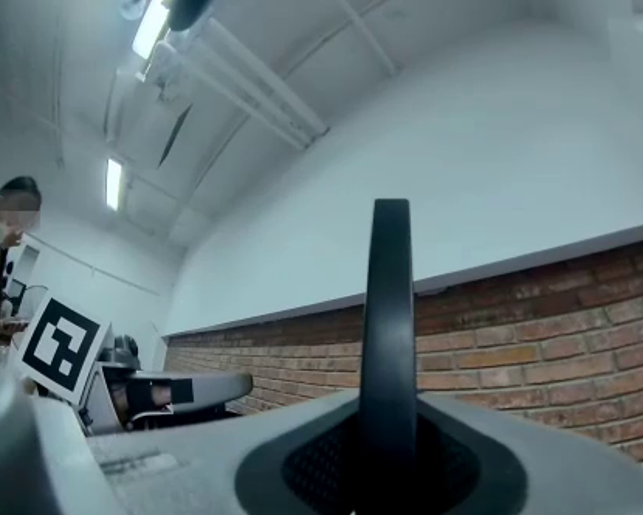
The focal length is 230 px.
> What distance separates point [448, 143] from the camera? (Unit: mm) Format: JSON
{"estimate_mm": 778}
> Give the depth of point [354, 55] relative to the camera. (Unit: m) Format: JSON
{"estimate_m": 1.470}
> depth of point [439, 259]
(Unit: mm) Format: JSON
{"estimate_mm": 609}
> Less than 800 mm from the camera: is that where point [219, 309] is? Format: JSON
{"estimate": false}
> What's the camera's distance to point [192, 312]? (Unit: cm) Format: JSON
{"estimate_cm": 240.2}
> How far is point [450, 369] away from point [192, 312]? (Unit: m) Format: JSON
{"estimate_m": 2.523}
